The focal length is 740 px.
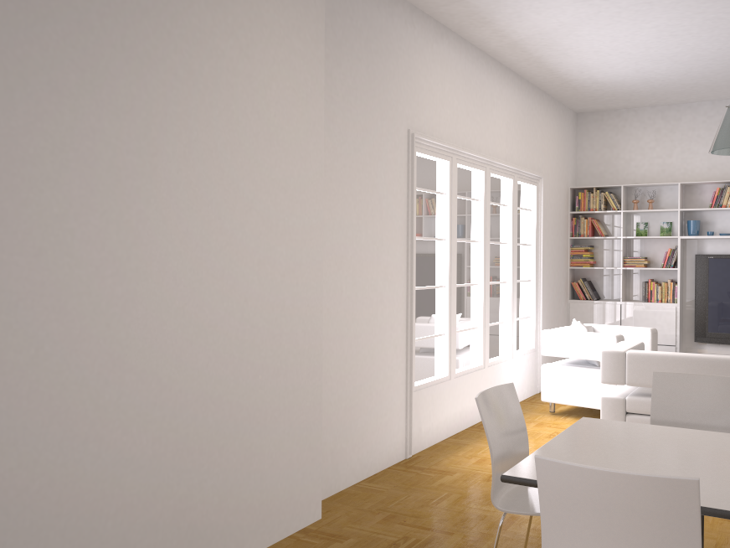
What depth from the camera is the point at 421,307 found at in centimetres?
603

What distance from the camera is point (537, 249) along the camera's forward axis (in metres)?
8.49

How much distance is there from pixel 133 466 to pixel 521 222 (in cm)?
583

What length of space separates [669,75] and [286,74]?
5371 millimetres

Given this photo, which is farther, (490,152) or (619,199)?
(619,199)

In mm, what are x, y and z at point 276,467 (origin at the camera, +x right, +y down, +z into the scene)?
(-475, 1043, 4020)

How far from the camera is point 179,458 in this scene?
11.1ft

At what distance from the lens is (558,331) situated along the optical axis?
7257mm

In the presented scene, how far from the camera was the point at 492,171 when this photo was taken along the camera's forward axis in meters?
7.23

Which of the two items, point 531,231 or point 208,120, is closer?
point 208,120

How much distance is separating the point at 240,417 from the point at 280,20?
2102 mm

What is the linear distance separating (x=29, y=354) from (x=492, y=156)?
5316mm

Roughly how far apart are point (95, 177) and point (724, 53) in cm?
623

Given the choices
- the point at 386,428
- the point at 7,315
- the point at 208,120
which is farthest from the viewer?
the point at 386,428

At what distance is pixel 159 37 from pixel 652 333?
6.01 meters

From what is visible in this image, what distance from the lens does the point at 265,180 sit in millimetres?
3896

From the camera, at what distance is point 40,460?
2.78 m

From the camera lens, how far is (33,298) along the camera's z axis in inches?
108

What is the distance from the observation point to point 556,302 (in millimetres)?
9146

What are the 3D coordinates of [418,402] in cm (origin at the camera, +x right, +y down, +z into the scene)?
(42, 102, 589)

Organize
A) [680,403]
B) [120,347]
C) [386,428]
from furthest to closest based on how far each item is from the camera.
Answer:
[386,428] → [680,403] → [120,347]

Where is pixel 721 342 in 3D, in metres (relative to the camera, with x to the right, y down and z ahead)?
(4.29, 0.82, 8.89)

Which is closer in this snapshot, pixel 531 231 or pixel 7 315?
pixel 7 315
